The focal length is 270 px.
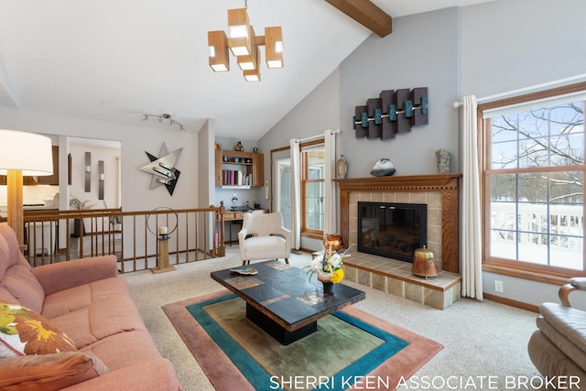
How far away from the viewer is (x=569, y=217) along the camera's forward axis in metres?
2.58

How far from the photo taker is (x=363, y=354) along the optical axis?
6.36 feet

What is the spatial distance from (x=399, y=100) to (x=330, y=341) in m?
3.12

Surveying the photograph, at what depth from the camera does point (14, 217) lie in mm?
2488

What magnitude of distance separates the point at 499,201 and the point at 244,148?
4933 millimetres

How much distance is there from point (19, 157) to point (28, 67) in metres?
2.08

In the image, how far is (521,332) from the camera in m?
2.28

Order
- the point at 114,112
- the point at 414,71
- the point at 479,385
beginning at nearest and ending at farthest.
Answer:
1. the point at 479,385
2. the point at 414,71
3. the point at 114,112

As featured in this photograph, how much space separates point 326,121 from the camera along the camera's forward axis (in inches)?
187

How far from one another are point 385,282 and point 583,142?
7.68ft

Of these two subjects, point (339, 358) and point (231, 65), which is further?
point (231, 65)

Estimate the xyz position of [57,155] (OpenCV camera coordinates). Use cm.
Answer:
(-527, -90, 593)

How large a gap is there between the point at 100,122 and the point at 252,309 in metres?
4.30

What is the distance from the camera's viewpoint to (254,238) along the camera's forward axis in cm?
407

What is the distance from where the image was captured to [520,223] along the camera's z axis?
9.45ft

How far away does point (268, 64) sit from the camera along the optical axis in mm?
2227

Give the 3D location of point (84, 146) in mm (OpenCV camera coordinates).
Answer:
(-5547, -1292, 7066)

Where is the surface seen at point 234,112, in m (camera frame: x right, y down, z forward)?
(-1.12, -1.60, 5.10)

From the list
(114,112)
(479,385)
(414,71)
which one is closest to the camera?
(479,385)

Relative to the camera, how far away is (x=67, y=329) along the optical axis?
1.49 m

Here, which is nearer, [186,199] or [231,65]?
[231,65]

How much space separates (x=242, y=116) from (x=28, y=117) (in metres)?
3.27

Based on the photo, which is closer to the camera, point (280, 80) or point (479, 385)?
point (479, 385)
